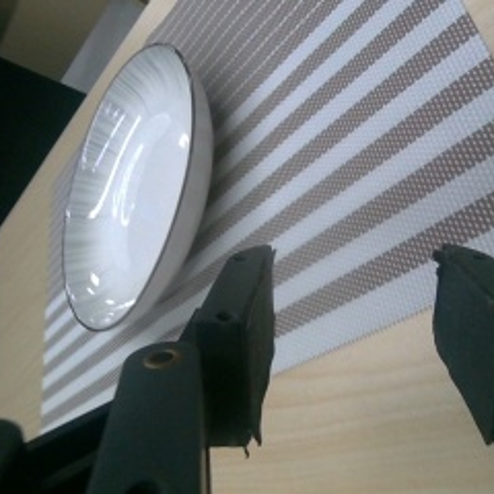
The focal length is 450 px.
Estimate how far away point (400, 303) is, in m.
0.163
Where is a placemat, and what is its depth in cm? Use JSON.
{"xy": [383, 161], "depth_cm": 17.9}
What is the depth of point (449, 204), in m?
0.156
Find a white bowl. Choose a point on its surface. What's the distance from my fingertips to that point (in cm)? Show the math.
Where the fingertips would meet: at (349, 272), depth ≈ 11.2 cm
White bowl: at (143, 169), depth ≈ 32.2 cm
Forward = object depth − fingertip depth = 32.2 − 11.2 = 21.0 cm
Right of the fingertips ≈ -13.2 cm
Down from the fingertips ≈ -6.2 cm
Straight-line distance = √(forward² + right² + down²) = √(21.0² + (-13.2)² + (-6.2)²) = 25.6 cm
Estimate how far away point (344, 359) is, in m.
0.177
